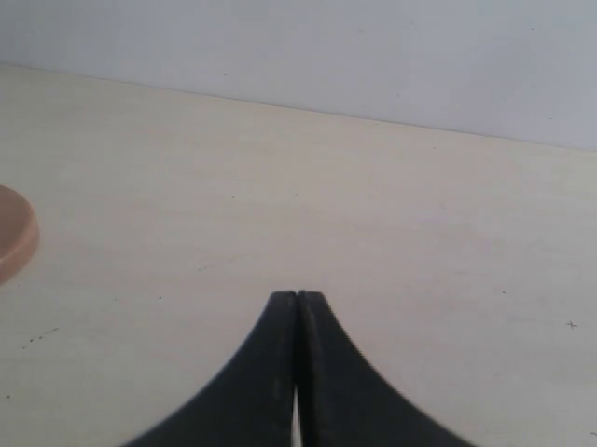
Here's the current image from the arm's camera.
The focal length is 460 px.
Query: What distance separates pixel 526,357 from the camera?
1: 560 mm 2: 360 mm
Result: 2
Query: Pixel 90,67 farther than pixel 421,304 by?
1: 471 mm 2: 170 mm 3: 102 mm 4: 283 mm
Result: 4
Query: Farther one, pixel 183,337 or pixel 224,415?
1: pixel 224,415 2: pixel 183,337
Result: 2
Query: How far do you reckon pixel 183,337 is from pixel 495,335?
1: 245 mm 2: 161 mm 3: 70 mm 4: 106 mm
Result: 1
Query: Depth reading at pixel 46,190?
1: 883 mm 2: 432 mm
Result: 2
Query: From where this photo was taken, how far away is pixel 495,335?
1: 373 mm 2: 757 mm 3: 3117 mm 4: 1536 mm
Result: 1
